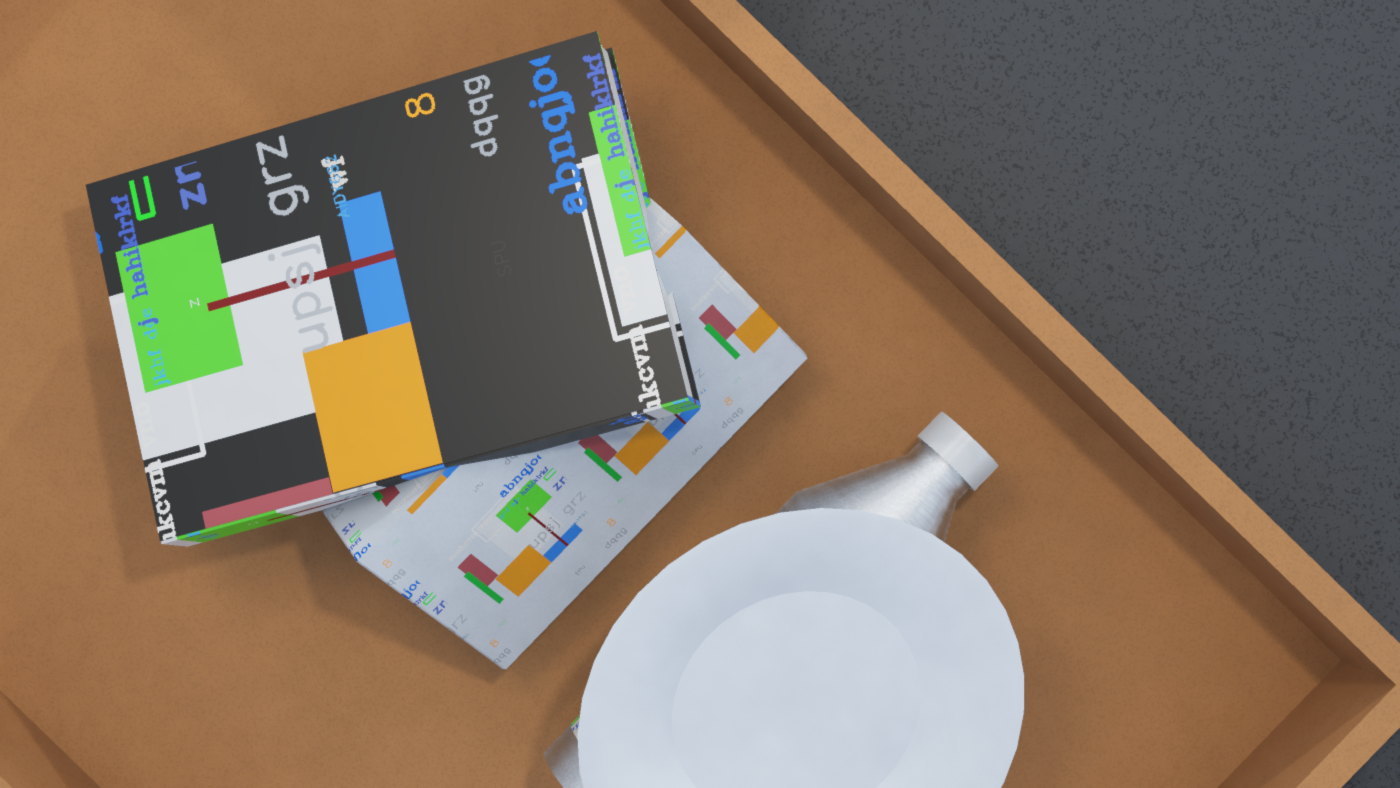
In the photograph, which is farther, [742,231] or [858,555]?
[742,231]

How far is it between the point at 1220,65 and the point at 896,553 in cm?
24.8

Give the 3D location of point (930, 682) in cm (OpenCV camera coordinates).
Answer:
(8.5, 10.6, 84.2)

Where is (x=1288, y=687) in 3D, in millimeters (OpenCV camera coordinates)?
(232, 116, 905)

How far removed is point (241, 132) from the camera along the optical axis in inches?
35.60

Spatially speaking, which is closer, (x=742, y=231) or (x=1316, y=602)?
(x=1316, y=602)

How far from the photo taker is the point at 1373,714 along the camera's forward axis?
833 mm

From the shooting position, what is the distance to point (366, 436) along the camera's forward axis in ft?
2.70

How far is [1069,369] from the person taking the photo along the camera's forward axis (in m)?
0.83

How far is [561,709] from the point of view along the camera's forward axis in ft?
2.97

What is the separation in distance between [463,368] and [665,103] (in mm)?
153

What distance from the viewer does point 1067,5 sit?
35.68 inches

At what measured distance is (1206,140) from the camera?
90.6 cm

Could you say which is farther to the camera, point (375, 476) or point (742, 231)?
point (742, 231)

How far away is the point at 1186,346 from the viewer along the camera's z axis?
90.7 cm

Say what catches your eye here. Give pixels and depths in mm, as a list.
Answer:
- book (389,292): 826 mm

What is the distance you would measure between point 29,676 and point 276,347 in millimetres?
185

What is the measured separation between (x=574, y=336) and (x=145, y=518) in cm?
21.0
